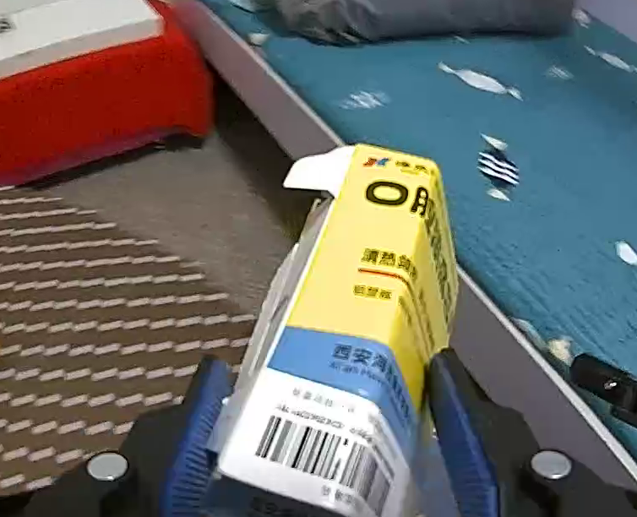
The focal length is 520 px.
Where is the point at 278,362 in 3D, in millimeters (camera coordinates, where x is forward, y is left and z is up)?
(96, 8, -20)

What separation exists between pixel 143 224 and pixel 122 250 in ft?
3.334

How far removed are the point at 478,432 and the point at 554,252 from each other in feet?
2.148

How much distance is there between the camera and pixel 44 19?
108.8 centimetres

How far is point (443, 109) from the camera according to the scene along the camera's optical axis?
0.879 meters

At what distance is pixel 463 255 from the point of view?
66.3cm

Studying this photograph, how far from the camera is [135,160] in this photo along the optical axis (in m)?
1.338

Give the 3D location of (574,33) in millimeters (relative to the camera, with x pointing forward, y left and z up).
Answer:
(1280, -747, 650)

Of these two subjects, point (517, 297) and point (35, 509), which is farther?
point (517, 297)

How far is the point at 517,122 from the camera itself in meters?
0.889

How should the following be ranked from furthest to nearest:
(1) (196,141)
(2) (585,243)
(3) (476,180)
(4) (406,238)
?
(1) (196,141), (3) (476,180), (2) (585,243), (4) (406,238)

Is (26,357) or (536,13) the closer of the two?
(26,357)

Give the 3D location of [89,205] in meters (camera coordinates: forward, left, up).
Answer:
(1.212, 0.577, 0.128)

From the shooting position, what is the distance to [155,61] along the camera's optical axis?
1.123 metres

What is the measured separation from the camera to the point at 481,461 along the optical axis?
7.7 centimetres

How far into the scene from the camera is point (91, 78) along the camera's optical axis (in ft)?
3.488

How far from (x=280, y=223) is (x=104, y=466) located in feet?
3.875

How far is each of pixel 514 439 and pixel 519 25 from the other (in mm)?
1318

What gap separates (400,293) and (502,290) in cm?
56.2

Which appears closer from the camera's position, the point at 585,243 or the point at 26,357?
the point at 26,357

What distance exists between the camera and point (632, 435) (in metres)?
0.494

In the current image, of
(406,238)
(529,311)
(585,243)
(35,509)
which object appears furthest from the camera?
(585,243)

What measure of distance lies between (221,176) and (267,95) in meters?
0.389
